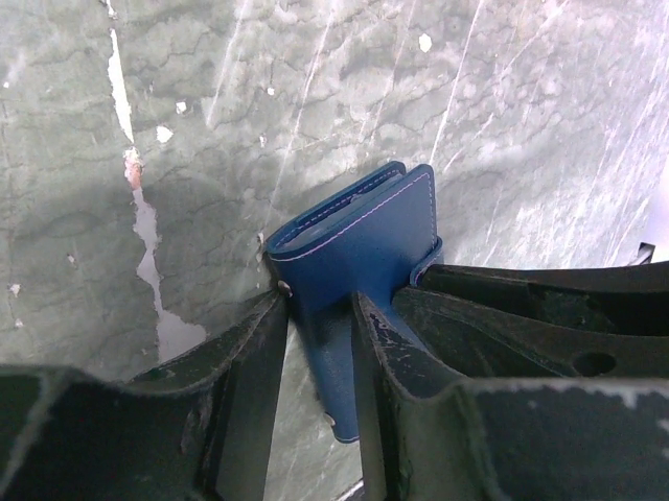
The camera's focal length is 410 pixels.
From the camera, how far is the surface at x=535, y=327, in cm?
11.9 cm

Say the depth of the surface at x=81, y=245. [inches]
4.1 in

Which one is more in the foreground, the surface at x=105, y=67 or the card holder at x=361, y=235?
the surface at x=105, y=67

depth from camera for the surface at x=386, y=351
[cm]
9.3 cm

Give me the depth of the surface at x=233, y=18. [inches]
4.4 in

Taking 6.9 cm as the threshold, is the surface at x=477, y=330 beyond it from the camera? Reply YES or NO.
YES

